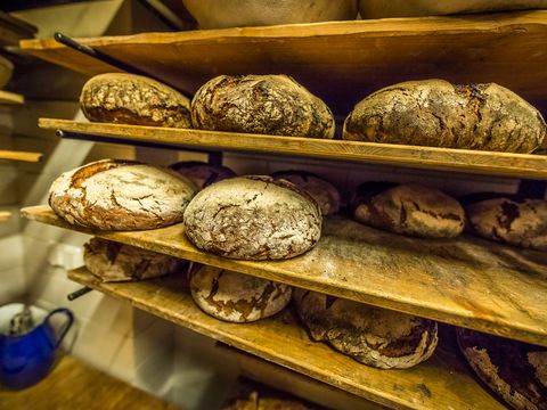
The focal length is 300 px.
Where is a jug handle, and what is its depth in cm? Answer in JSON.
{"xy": [65, 326], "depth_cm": 88.6}
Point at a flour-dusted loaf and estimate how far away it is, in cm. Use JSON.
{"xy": [121, 196], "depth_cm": 50.1}
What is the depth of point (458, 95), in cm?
41.1
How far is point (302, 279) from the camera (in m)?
0.428
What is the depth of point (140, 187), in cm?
51.8
